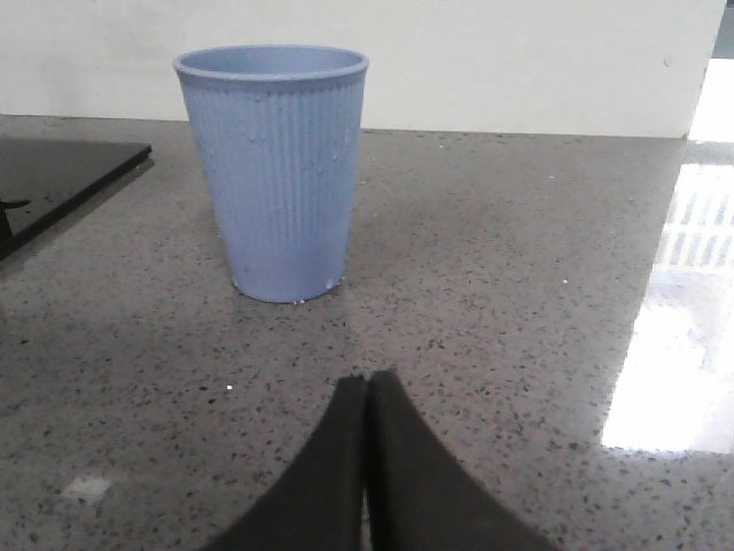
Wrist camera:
Q: The pale blue cup: lateral and vertical shift needed to align the TCP (cm)?
A: Left 3.9 centimeters, then up 2.5 centimeters
Q: Estimate how much forward motion is left before the fingertips draw level with the pale blue cup. [cm]
A: 13.2 centimeters
